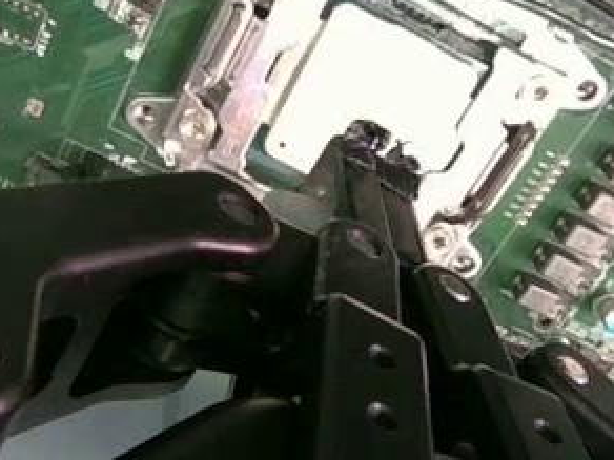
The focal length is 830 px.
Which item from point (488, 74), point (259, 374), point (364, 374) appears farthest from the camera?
point (488, 74)

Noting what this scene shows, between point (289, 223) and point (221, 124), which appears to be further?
point (221, 124)

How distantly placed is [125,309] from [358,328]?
31 mm

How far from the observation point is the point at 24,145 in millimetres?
212

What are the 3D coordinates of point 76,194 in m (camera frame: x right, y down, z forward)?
(-0.027, -0.004, 0.098)

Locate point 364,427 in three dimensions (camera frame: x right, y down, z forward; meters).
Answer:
(0.006, 0.019, 0.081)

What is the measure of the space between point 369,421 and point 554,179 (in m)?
0.151

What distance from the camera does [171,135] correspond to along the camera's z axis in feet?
0.675

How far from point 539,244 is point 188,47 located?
107 mm

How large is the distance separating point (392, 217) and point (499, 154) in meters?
0.075

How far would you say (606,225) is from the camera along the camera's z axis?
0.728 ft

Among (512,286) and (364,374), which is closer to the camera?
(364,374)

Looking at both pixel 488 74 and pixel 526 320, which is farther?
pixel 526 320

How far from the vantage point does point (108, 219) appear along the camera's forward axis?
9.7 cm

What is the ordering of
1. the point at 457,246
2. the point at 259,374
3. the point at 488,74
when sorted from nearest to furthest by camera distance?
the point at 259,374, the point at 488,74, the point at 457,246

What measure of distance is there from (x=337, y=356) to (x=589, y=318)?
0.168 m

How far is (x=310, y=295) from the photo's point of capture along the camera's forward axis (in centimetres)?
11.0

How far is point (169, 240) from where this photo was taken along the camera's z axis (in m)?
0.099

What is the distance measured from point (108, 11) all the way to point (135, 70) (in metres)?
0.015

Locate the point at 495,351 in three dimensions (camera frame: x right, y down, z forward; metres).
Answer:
(0.026, 0.017, 0.114)

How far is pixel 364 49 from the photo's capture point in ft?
0.634

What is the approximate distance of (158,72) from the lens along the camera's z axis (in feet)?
0.668

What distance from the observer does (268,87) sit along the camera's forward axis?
0.648 ft
